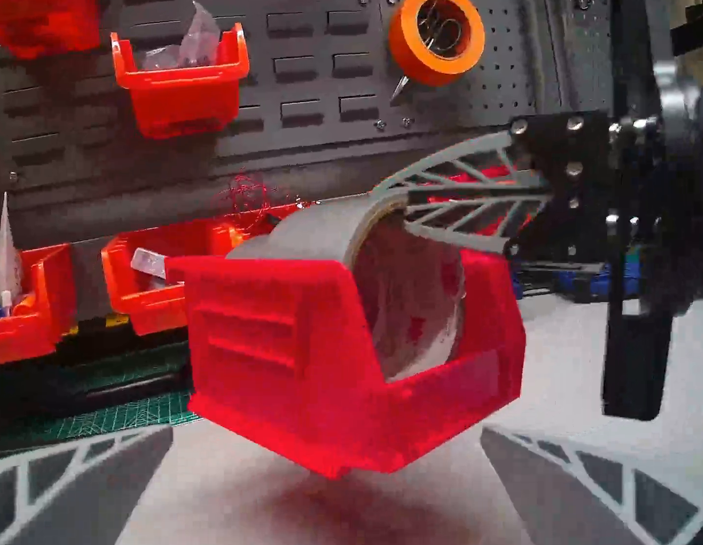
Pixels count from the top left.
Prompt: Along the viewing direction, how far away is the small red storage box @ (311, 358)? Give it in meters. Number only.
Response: 0.161

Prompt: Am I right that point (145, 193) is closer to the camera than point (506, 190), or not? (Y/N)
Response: N

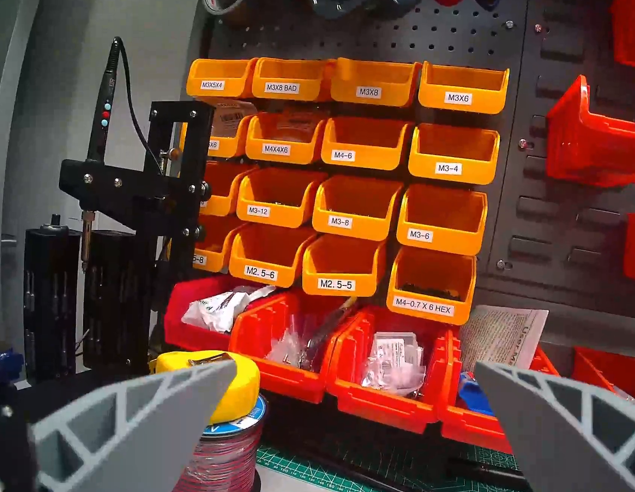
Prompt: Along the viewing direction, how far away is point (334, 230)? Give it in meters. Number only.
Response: 0.421

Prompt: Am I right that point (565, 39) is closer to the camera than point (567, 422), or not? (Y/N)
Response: N

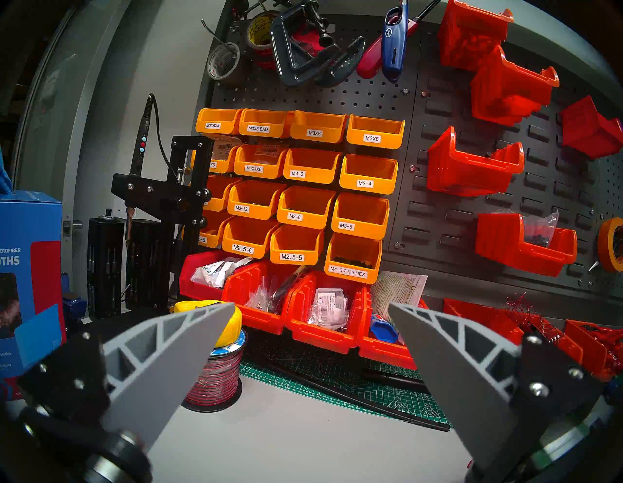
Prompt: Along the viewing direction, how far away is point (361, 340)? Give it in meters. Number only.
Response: 0.301

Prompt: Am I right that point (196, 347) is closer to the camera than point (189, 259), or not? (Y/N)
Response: Y

